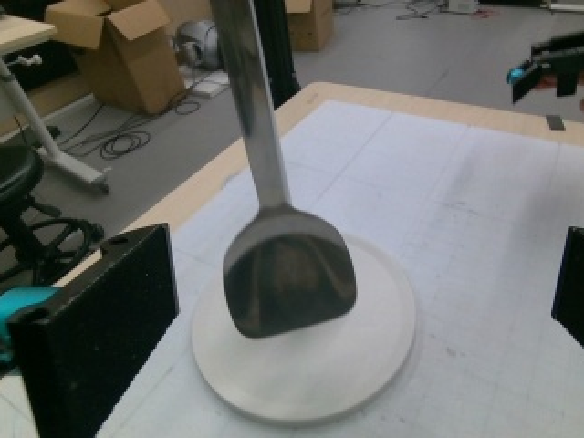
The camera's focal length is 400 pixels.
Which one is more in the foreground, point x=311, y=252 or point x=156, y=406?

Point x=311, y=252.

Which one is more in the foreground, point x=371, y=263 or point x=486, y=99?

Point x=371, y=263.

Which one is more in the foreground, point x=114, y=145 or point x=360, y=39?

Point x=114, y=145.

depth of point x=531, y=349
Roughly is fine. Write numbers in words.

Thirty-two centimetres.

